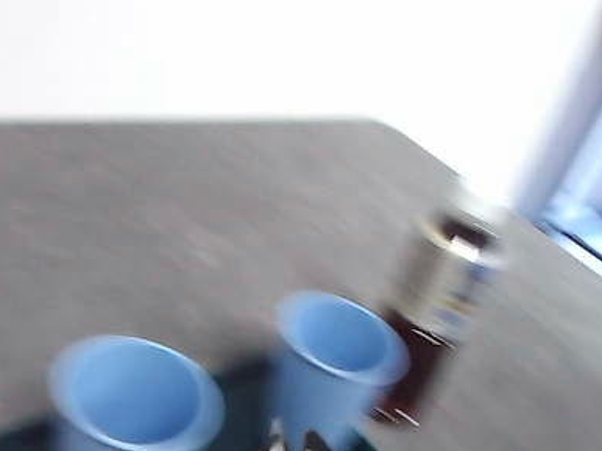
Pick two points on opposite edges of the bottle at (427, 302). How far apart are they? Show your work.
Physical span ≈ 6.6 cm
Edge pixels: (395, 287), (472, 324)
Span in the image = √((472 − 395)² + (324 − 287)²) = 85 px
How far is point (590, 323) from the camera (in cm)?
86.0
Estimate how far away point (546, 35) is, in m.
1.424
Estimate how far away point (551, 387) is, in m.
0.722
